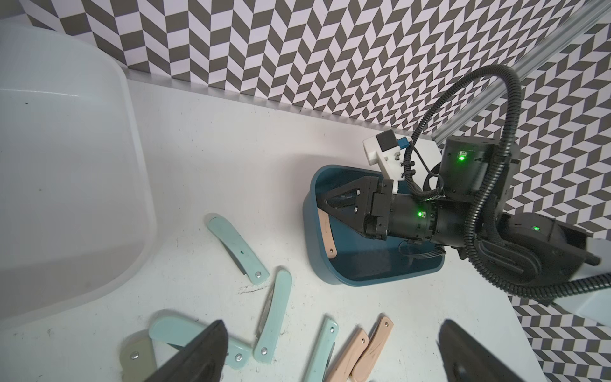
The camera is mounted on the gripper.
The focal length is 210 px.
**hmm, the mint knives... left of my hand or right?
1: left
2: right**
1

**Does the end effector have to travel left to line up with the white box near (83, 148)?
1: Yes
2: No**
1

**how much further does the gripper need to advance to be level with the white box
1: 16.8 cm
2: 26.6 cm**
1

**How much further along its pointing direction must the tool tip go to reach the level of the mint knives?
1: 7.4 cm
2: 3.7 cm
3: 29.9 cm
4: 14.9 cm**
4

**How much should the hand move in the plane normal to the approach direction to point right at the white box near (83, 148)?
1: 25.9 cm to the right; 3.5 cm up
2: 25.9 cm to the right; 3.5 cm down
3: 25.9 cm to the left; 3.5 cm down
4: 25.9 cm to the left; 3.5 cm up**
4

